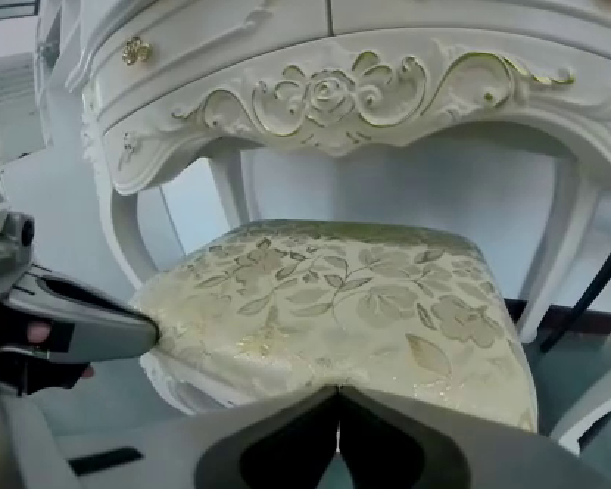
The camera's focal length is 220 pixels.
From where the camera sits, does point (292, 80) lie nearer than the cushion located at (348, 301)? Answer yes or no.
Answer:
no
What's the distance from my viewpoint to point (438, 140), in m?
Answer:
0.462 m
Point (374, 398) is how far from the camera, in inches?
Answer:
3.1 in
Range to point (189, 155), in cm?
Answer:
25.9 cm
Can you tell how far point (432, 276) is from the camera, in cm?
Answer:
13.9 cm
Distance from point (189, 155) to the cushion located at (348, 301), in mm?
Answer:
257 mm
